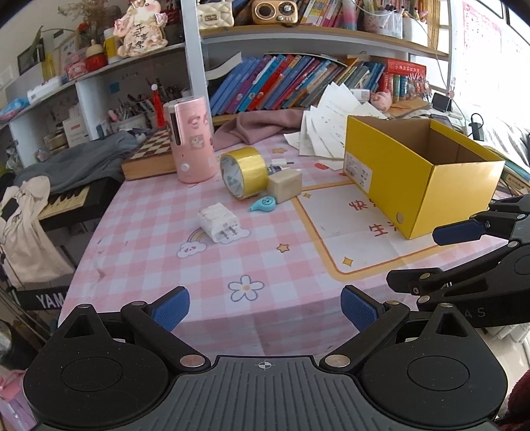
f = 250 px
Q1. Am I right that the beige block seen at (x=284, y=185) is wider than 5 cm? (yes/no)
A1. Yes

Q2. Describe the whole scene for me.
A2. A black gripper reaches over a table with a pale pink, flower-patterned cover. On the table are a few small items, including a pink cylinder, a roll of tape and an open yellow box, with crumpled white paper behind them. Shelves at the back hold a row of colourful books and assorted ornaments, and the area around the table is cluttered.

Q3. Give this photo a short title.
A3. Robot gripper at a cluttered craft table

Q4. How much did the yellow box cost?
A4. Can't tell from the photo.

Q5. open gripper how much for the object seen at (x=220, y=225), in centimeters?
A5. Around 4.6 cm

